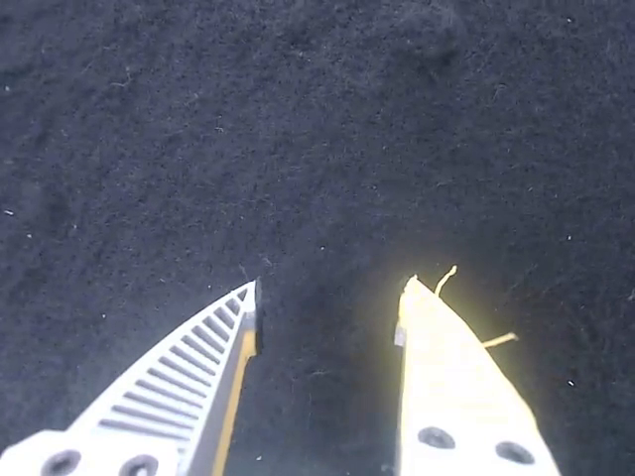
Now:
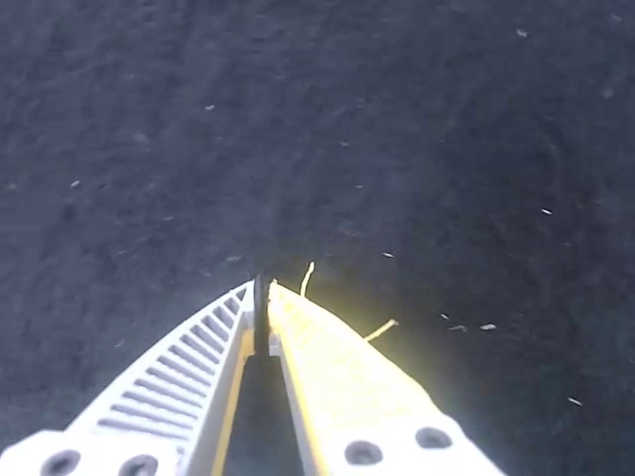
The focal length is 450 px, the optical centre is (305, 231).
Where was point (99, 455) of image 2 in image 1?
on the gripper
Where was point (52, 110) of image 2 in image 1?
[203, 228]
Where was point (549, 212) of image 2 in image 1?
[575, 387]
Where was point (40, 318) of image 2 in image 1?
hidden
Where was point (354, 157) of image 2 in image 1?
hidden
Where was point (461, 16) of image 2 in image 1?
[525, 216]
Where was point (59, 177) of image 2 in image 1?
[197, 279]
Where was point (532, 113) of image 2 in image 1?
[571, 302]
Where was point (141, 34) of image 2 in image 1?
[281, 184]
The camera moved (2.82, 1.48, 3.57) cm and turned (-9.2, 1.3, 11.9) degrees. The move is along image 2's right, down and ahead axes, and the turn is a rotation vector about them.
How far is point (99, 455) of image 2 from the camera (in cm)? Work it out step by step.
Match in image 1: it moves with the camera, so can't triangulate
Depth ~ 6.8 cm
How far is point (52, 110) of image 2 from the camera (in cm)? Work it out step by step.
Match in image 1: (203, 228)
Lens distortion: small
Without the rotation = (203, 228) rotated by (9.2, -1.3, -11.9) degrees = (185, 178)
Disparity in x = 185 - 52 = 133 px
Pixels from centre = 185 - 305 = -120 px
Depth = (focal length * move right - pixels from centre * move ahead) / disparity = (450 * 2.82 - (-120) * 3.57) / 133 = (1269 - (-428.4)) / 133 = 1697.4 / 133 = 12.8 cm
